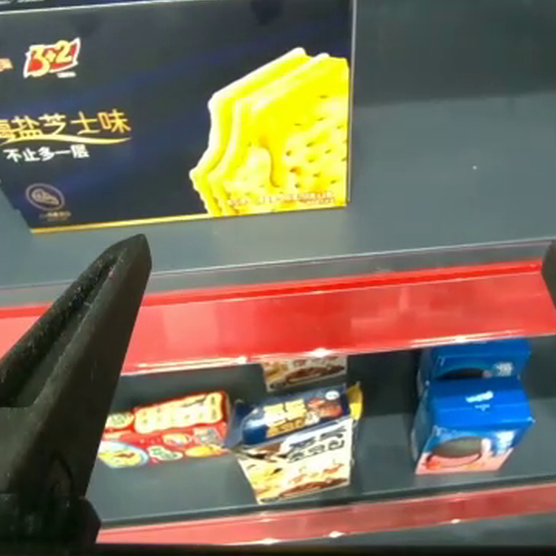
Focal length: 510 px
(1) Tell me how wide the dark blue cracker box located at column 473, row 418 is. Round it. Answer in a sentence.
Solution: I'd say 0.11 m.
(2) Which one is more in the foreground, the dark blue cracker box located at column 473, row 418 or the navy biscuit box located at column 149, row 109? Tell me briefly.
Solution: Going with the navy biscuit box.
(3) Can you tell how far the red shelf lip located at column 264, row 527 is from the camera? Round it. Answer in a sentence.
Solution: The depth is 0.55 m.
